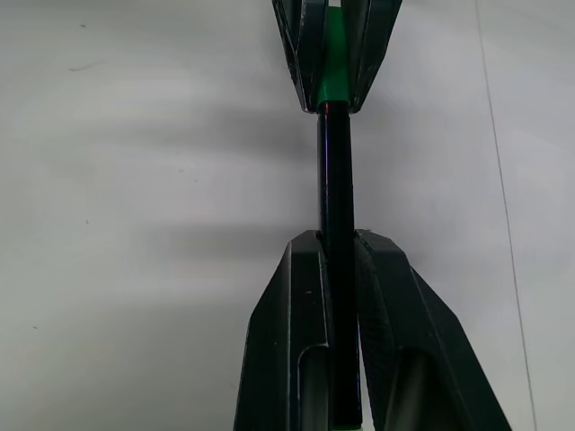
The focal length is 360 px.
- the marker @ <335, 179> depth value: 0.096 metres
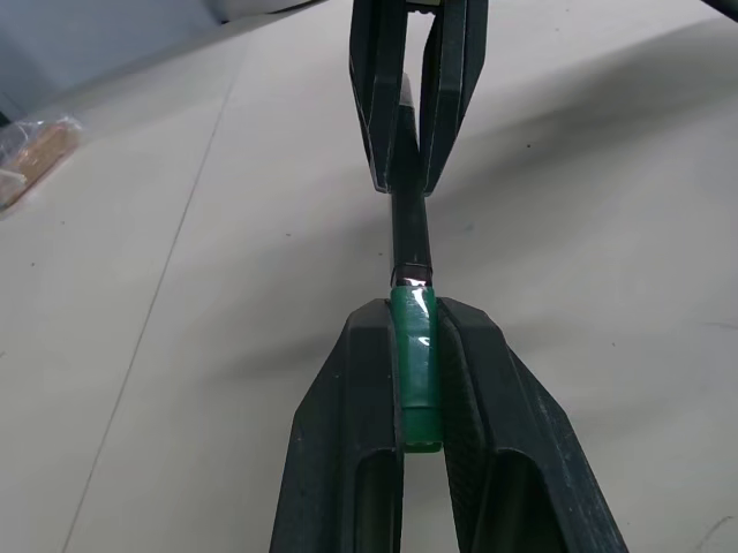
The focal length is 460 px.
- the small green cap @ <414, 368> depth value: 0.086 metres
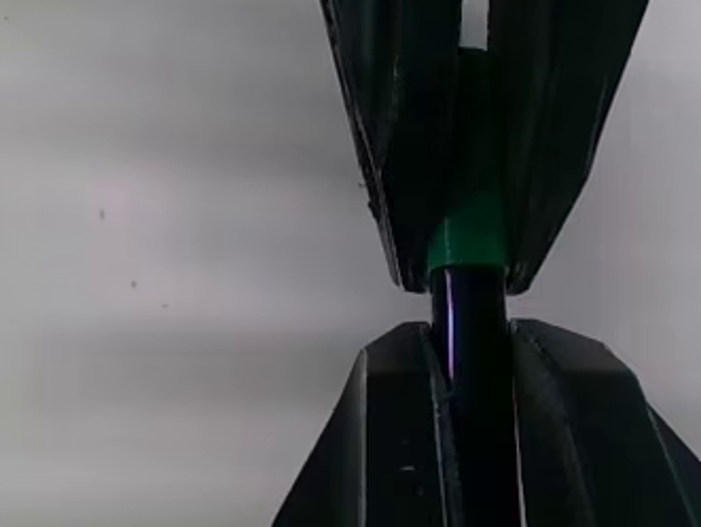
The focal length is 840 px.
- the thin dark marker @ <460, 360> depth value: 0.092 metres
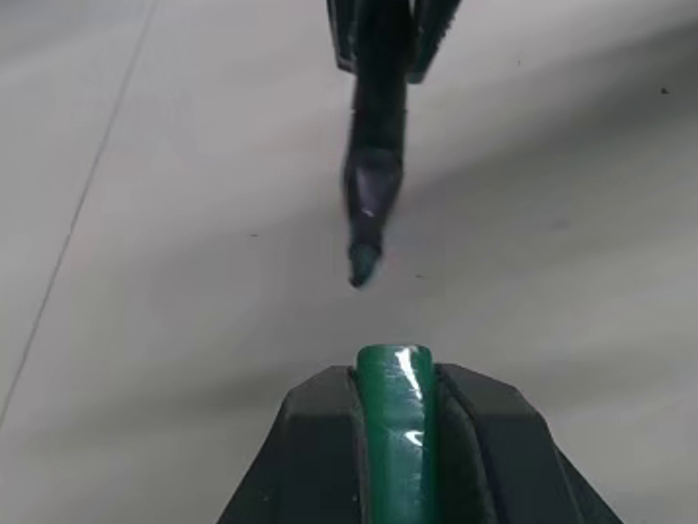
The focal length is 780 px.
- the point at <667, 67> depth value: 0.285 metres
